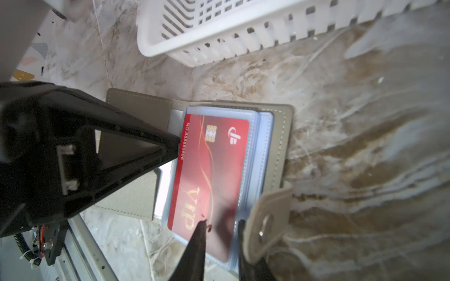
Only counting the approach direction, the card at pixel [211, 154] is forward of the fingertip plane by 0.032 m.
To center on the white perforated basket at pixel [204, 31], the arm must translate left.
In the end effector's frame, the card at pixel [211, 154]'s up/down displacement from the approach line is 0.029 m up.
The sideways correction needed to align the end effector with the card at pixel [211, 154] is 0.008 m left.
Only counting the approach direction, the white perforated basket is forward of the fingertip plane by 0.038 m.
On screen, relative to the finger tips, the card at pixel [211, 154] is higher.
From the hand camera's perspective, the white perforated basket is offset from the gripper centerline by 0.099 m up.
